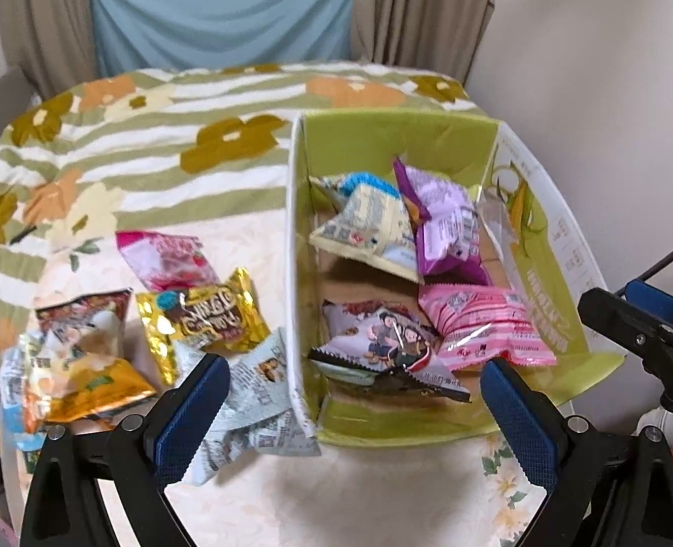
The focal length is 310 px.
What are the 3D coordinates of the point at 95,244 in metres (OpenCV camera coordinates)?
(-0.367, -0.044, 0.367)

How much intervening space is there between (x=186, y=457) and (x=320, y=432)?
3.60 inches

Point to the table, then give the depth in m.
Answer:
(336, 518), 0.216 m

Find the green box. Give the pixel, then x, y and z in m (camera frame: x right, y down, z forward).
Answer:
(397, 127), at (0.070, -0.172, 0.334)

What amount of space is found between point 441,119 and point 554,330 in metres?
0.27

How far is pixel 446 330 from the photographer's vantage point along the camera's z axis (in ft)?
0.90

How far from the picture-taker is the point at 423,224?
29.5 centimetres

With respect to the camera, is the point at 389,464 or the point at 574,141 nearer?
the point at 389,464

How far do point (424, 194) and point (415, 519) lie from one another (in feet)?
1.05

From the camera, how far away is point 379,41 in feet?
3.14

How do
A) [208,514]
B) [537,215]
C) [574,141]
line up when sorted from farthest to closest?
1. [574,141]
2. [537,215]
3. [208,514]

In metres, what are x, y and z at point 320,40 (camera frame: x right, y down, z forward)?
(-0.084, -0.977, 1.050)

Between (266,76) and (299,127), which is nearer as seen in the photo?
(299,127)

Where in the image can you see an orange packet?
[88, 391]

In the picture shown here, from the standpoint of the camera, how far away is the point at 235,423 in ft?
0.66

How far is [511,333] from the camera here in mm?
236

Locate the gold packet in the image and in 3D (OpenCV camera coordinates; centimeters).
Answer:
(205,321), at (-11.9, 4.3, 26.4)

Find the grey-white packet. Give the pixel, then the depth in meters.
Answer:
[256,406], 0.215 meters

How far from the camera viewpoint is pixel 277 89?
866 mm

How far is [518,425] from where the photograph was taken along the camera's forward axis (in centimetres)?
7.4

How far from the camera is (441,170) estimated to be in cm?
38.0

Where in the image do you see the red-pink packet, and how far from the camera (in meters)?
[169,259], 0.294 meters

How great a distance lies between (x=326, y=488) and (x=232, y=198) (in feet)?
1.91
